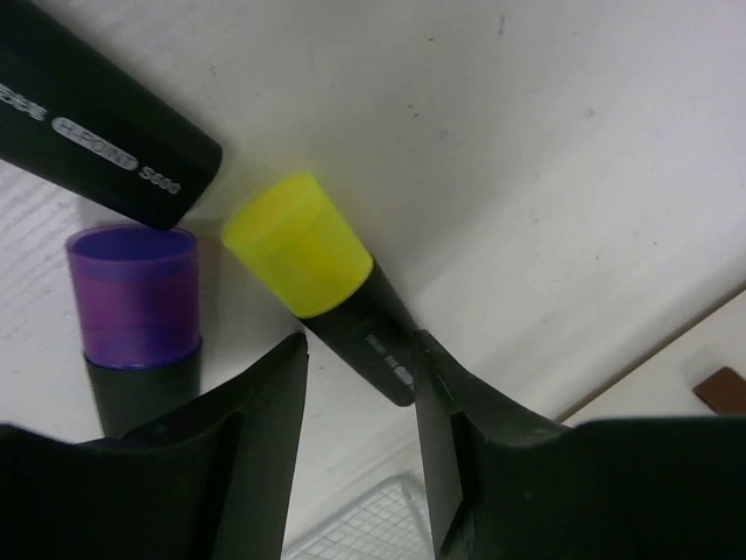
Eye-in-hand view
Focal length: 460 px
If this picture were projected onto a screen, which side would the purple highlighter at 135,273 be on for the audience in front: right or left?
left
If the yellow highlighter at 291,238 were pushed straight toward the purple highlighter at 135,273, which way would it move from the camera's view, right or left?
left
